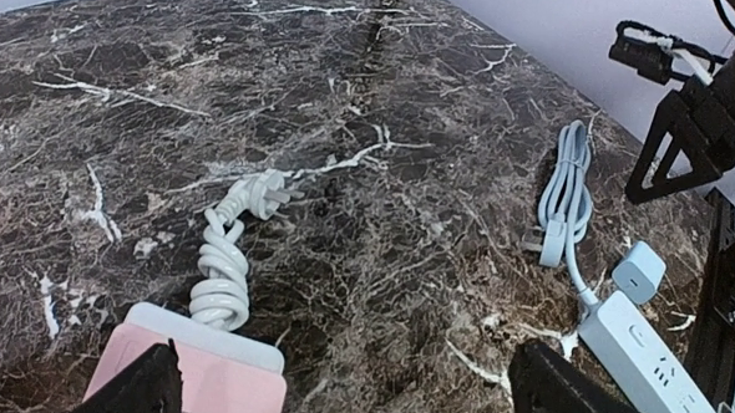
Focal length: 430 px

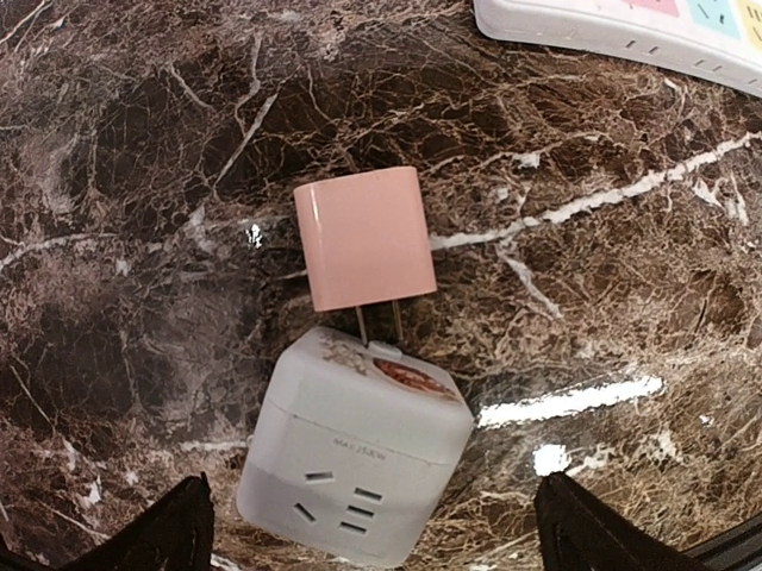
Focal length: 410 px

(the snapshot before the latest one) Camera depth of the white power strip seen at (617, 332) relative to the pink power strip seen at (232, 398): farther.
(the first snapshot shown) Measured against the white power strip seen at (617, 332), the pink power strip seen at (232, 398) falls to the left in the image.
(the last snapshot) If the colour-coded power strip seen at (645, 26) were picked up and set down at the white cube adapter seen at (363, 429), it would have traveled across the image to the left.
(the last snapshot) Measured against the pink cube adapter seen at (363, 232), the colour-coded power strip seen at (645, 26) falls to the right in the image.
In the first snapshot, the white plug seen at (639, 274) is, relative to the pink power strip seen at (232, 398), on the right.
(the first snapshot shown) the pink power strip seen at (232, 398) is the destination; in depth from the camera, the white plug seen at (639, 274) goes closer
